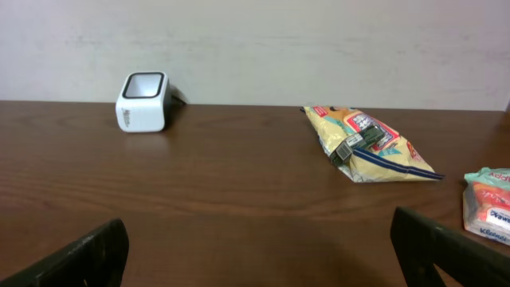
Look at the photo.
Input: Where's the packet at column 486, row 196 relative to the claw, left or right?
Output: right
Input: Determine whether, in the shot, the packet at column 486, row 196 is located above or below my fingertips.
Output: above
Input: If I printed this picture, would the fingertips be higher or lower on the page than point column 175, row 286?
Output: higher
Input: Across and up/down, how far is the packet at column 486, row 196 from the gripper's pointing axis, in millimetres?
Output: 276 to the right / 113 down
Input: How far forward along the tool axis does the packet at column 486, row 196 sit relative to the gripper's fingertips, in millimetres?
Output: 179
